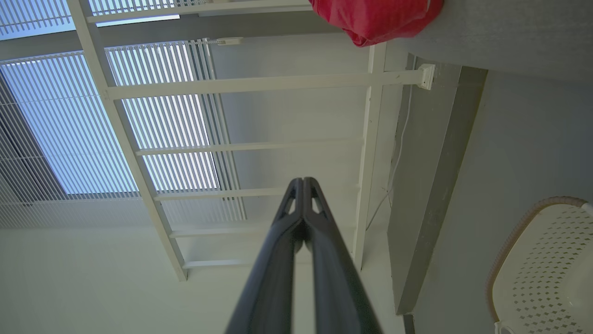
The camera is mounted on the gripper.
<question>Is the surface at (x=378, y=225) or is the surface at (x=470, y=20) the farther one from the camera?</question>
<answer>The surface at (x=378, y=225)</answer>
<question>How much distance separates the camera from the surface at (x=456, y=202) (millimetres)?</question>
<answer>About 665 millimeters</answer>
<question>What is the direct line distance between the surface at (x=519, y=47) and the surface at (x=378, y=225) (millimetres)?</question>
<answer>About 1103 millimeters</answer>
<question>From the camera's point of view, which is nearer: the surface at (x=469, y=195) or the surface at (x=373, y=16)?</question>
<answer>The surface at (x=373, y=16)</answer>
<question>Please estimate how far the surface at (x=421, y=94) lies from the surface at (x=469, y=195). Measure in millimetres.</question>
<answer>About 318 millimeters</answer>
